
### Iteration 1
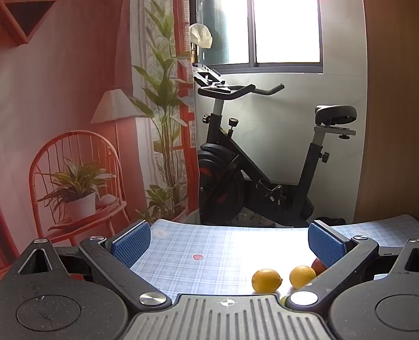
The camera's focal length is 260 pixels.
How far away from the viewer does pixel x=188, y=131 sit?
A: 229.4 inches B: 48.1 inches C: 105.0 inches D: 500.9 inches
B: 48.1 inches

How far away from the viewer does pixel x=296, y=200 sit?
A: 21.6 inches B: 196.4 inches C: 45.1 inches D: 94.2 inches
C: 45.1 inches

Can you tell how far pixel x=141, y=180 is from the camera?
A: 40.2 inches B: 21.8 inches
A: 40.2 inches


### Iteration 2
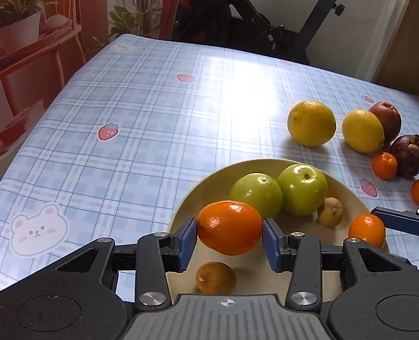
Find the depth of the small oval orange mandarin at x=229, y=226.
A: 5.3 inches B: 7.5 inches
A: 5.3 inches

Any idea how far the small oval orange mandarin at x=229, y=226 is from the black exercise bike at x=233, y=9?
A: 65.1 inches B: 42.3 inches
B: 42.3 inches

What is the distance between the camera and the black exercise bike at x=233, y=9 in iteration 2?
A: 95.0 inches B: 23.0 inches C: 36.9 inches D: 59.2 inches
C: 36.9 inches

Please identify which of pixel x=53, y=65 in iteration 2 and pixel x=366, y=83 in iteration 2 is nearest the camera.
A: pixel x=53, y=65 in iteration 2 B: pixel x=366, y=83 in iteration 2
B: pixel x=366, y=83 in iteration 2

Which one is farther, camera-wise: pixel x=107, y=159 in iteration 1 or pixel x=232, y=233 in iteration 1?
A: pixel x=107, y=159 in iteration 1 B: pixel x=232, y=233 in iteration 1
A: pixel x=107, y=159 in iteration 1

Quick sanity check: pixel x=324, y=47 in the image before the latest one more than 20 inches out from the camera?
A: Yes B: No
A: Yes

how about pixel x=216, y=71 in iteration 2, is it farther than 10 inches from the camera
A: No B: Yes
B: Yes

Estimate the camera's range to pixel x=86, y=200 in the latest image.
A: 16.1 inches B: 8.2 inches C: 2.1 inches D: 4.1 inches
B: 8.2 inches

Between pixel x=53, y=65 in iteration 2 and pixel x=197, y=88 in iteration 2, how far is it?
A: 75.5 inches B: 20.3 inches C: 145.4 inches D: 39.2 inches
B: 20.3 inches

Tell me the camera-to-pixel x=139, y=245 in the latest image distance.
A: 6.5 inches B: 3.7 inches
B: 3.7 inches

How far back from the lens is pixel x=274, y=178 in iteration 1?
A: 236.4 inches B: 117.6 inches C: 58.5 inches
C: 58.5 inches

